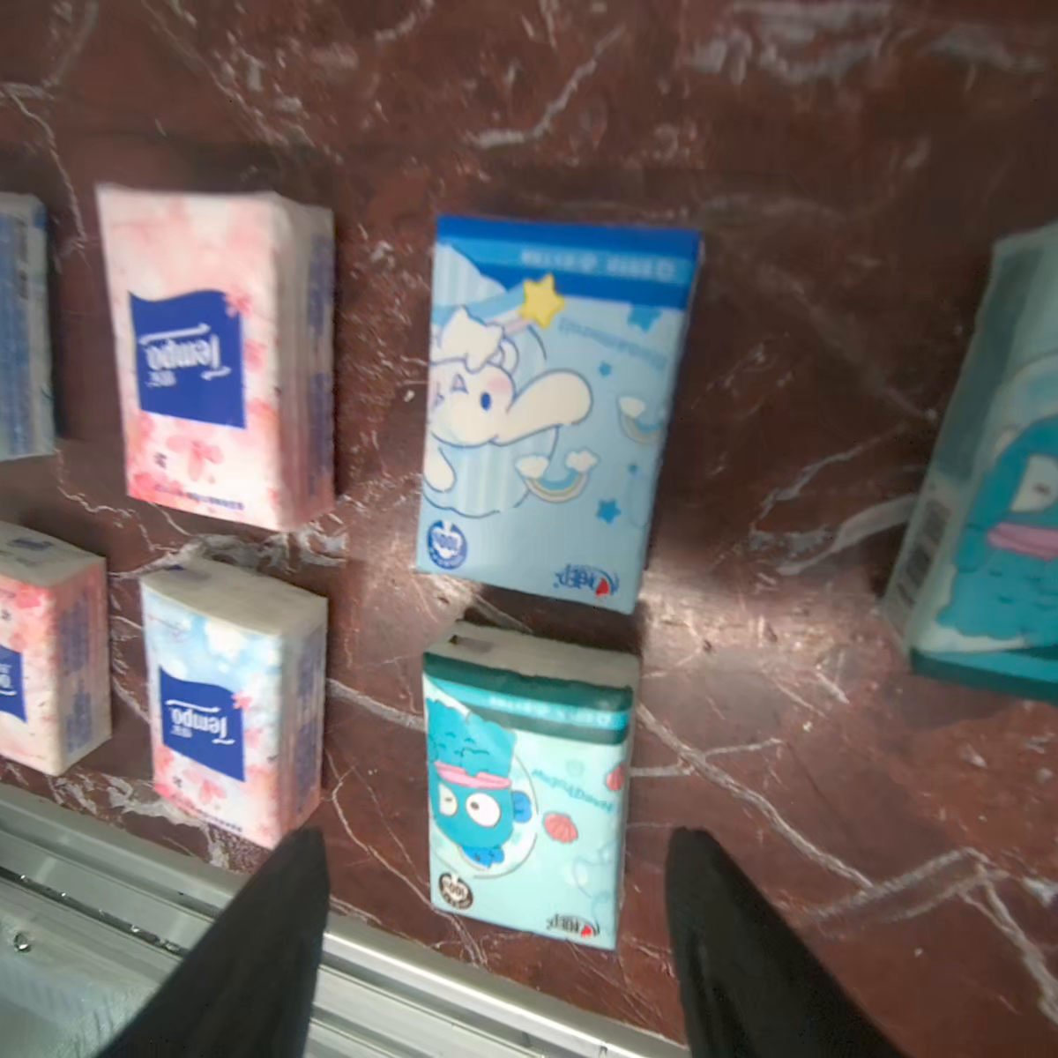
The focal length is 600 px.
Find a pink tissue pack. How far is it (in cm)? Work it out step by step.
Location: (222, 266)
Opposite edges: (117, 357), (332, 358)
Apparent size = √((332 - 117)² + (358 - 357)²) = 215 px
True size ≈ 5.3 cm
Depth = focal length × true size / apparent size = 600 × 5.3 / 215 = 14.8 cm
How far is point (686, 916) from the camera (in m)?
0.088
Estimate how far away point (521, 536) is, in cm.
13.0
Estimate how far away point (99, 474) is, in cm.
20.7
